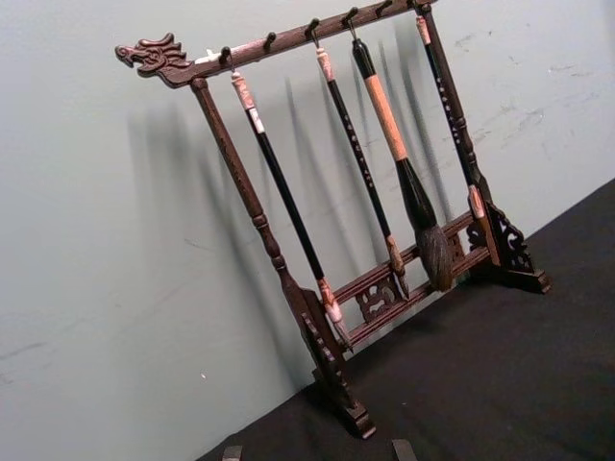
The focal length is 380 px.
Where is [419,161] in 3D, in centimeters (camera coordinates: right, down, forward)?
(14.7, -8.4, 50.5)

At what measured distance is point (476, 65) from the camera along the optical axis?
20.19 inches

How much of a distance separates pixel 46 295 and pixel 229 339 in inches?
6.83

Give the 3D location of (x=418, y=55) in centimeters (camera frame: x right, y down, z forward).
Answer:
(13.8, -21.4, 47.6)

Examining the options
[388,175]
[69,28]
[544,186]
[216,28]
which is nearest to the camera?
[69,28]

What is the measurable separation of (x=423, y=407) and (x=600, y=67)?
2.010 ft

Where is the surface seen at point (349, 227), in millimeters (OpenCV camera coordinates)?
(47, 3, 441)

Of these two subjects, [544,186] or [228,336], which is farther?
[544,186]

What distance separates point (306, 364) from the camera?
45.0 centimetres

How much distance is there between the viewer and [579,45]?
1.920ft

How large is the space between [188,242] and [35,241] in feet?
0.420

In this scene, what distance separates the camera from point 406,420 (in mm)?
377

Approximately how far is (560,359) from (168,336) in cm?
39.8

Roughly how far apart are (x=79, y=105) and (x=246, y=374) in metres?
0.310

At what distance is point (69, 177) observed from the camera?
12.76 inches

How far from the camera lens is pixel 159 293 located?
1.202 ft

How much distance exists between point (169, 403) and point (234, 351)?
0.084 meters

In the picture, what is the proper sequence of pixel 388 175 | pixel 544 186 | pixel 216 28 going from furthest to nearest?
pixel 544 186
pixel 388 175
pixel 216 28

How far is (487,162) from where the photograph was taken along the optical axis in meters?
0.556

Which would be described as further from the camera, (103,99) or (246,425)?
(246,425)

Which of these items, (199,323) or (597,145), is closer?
(199,323)

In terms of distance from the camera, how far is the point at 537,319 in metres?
0.434

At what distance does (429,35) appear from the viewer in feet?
1.291
